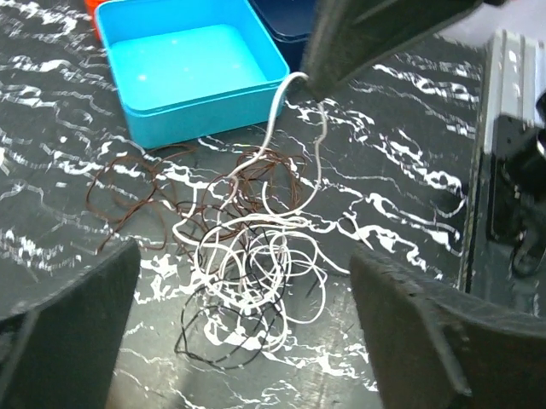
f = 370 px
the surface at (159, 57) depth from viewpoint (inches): 18.5
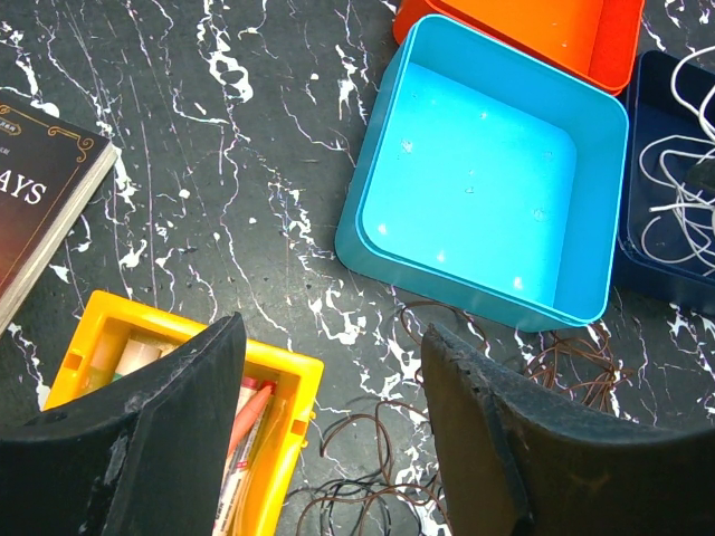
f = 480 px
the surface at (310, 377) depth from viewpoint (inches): 9.6
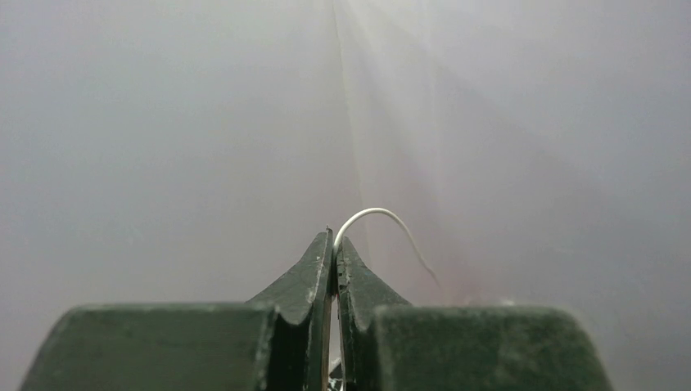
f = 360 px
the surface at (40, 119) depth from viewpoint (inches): 19.1
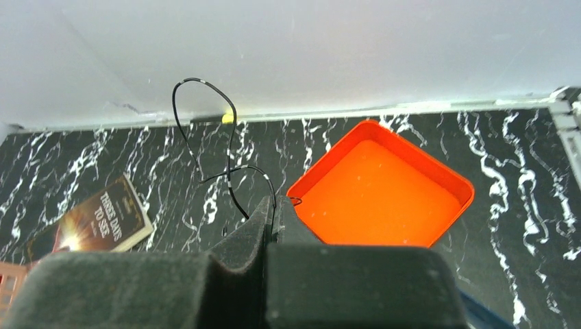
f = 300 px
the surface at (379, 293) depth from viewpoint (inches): 1.2
